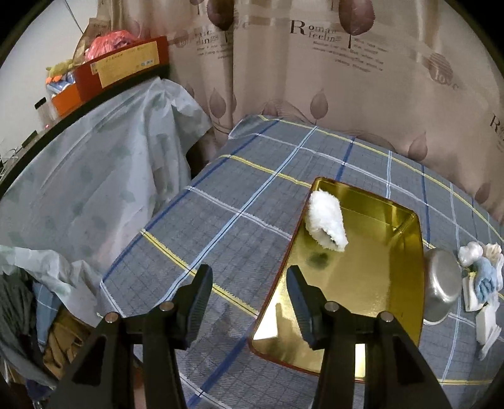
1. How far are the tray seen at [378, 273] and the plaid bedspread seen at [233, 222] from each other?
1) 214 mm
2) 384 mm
1
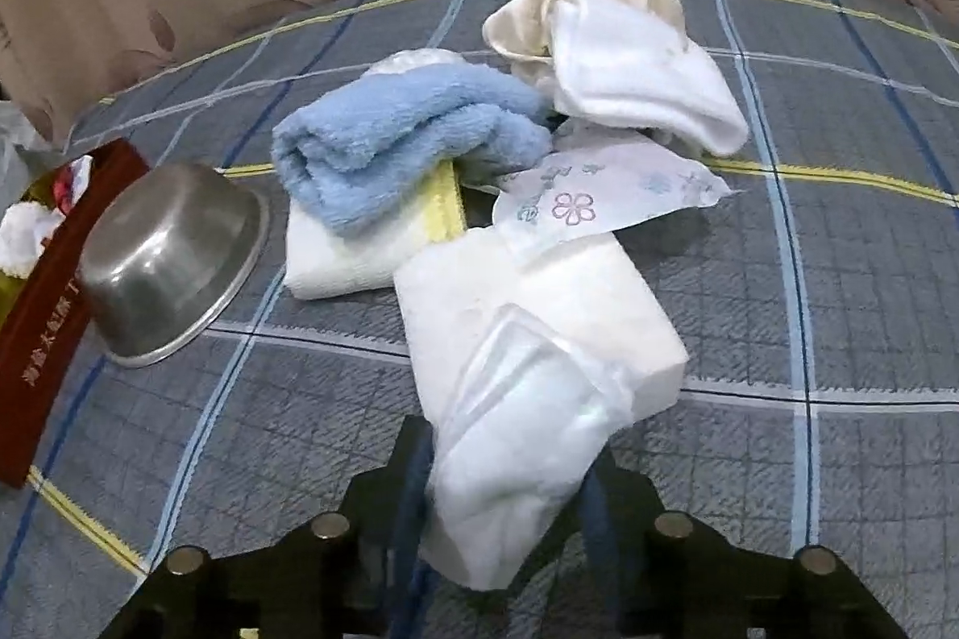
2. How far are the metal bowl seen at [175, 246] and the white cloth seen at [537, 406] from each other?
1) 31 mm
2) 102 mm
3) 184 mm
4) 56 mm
3
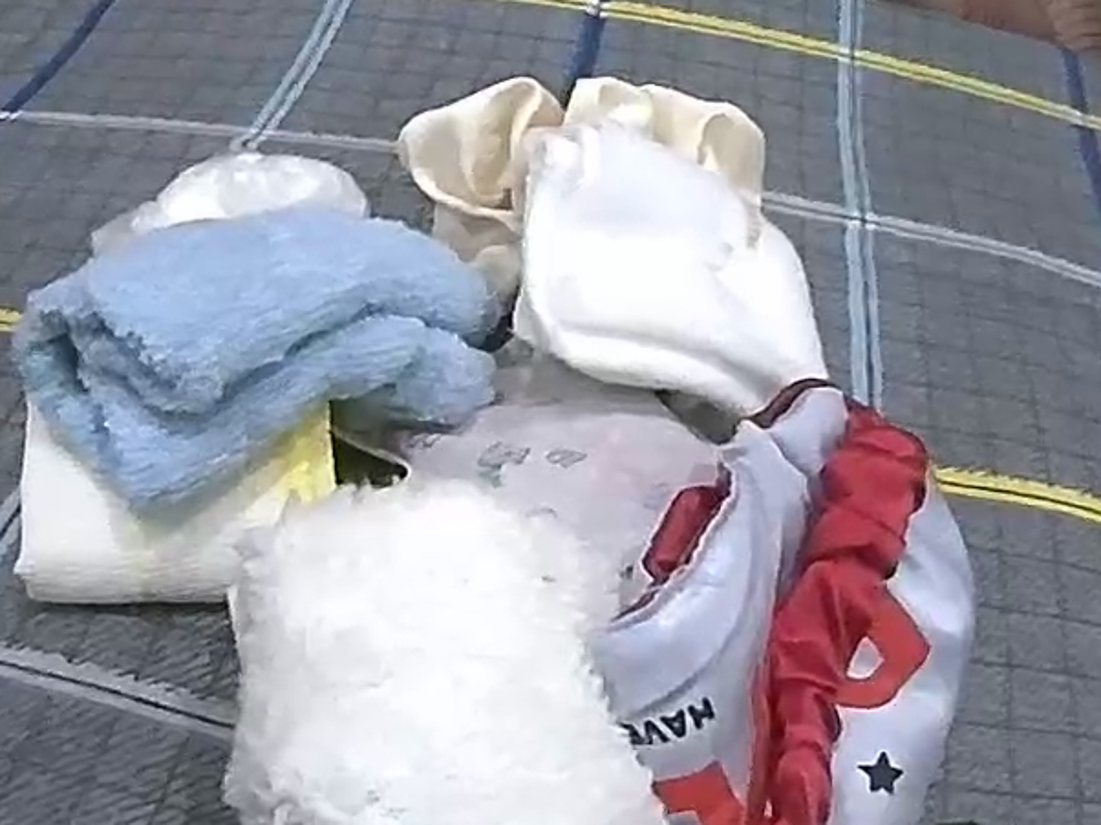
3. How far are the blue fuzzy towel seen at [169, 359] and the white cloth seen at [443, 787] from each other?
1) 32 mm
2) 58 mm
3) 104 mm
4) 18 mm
3
